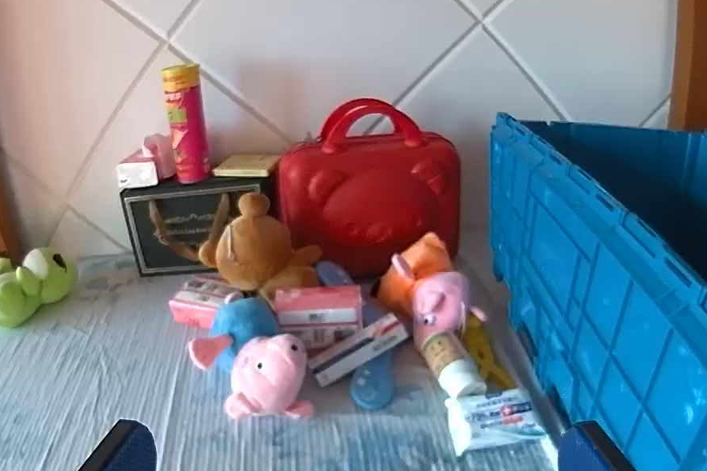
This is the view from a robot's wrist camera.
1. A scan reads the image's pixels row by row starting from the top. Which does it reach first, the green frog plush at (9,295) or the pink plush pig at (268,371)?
the green frog plush
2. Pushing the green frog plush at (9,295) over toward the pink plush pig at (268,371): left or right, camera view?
right
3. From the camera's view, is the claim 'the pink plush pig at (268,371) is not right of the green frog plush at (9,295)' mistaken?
yes
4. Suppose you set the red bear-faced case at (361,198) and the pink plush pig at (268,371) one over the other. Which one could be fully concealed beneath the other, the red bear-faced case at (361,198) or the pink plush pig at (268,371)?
the pink plush pig
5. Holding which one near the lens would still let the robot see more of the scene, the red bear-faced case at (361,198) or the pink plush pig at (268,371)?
the pink plush pig
